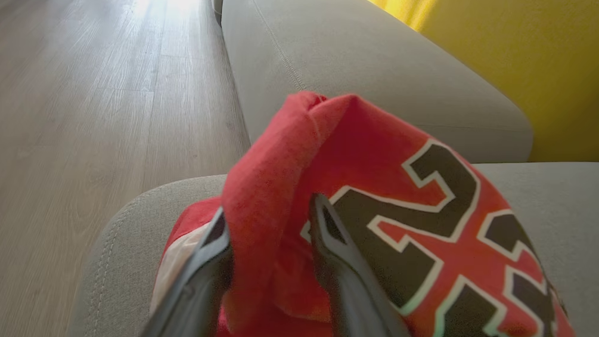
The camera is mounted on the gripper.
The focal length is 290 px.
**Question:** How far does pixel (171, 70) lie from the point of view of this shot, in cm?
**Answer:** 113.1 cm

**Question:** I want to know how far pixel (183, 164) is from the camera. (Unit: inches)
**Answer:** 30.9 in

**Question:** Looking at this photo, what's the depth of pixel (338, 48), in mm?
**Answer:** 641 mm

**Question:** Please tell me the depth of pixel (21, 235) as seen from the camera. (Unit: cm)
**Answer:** 53.7 cm

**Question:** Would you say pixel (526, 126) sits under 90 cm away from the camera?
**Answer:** yes

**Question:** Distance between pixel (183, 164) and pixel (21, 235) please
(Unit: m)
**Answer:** 0.371 m

